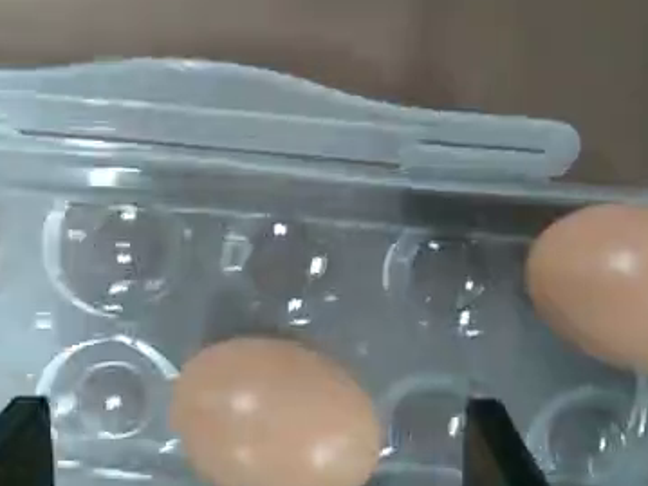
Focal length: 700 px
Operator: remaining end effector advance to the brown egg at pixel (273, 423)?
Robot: 0.019 metres
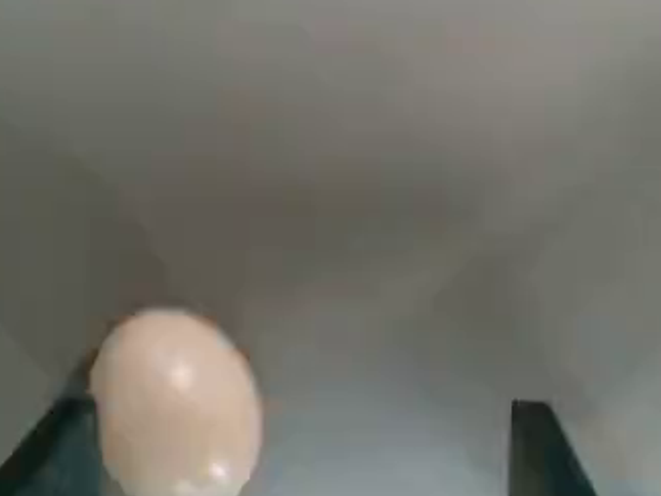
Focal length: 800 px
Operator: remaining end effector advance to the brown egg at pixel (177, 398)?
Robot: 0.017 metres
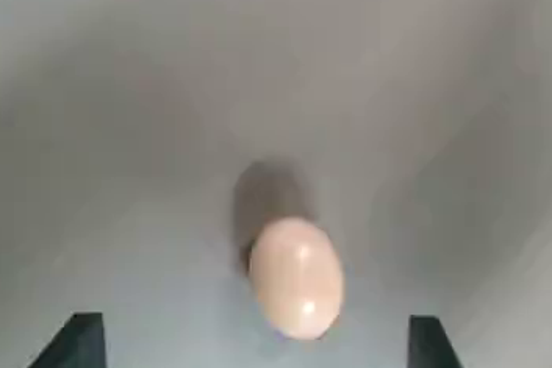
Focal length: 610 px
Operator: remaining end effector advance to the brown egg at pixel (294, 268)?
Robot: 0.103 metres
